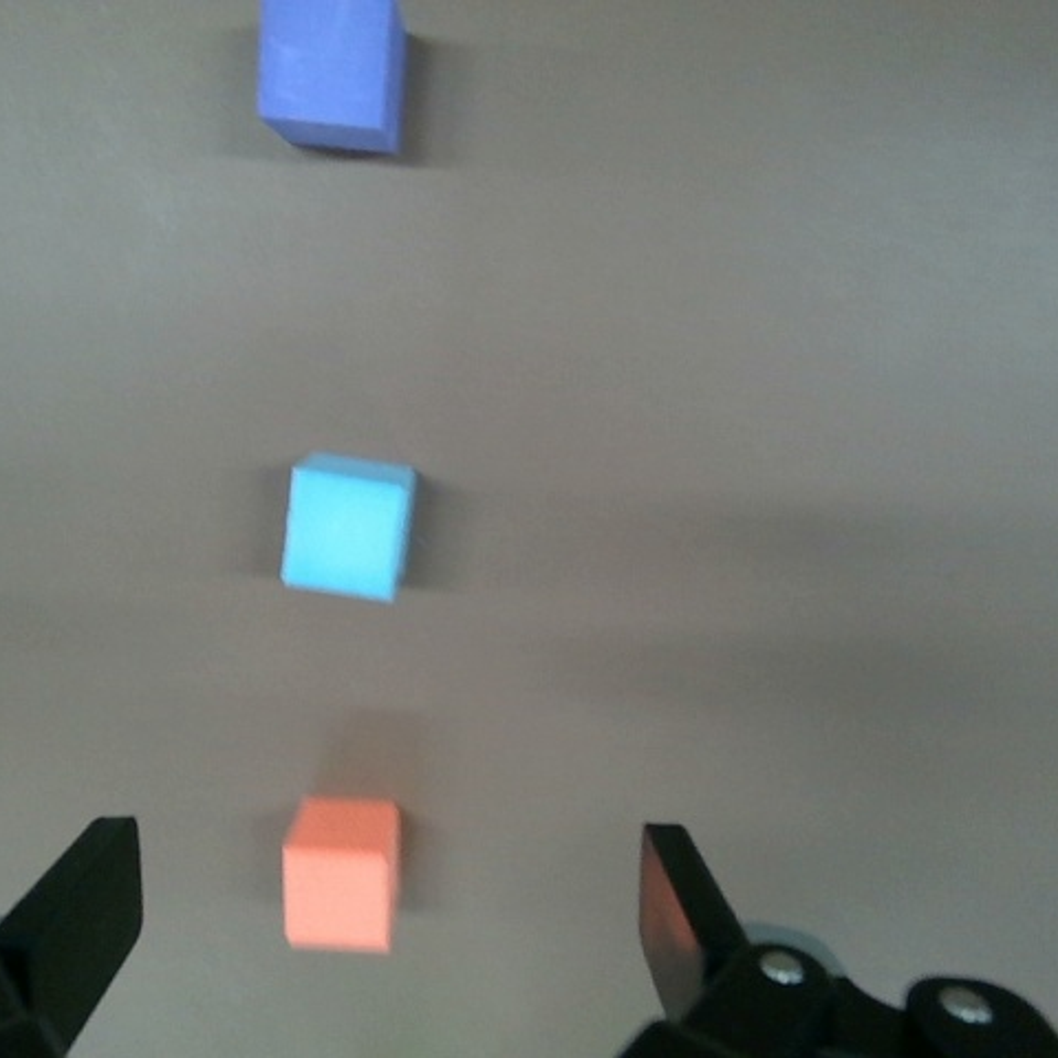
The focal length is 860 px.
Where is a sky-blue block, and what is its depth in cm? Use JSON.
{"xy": [349, 505], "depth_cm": 44.9}
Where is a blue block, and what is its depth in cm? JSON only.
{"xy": [329, 54], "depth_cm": 38.4}
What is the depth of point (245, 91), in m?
0.449
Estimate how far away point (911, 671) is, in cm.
51.2
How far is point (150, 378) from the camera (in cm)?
48.8
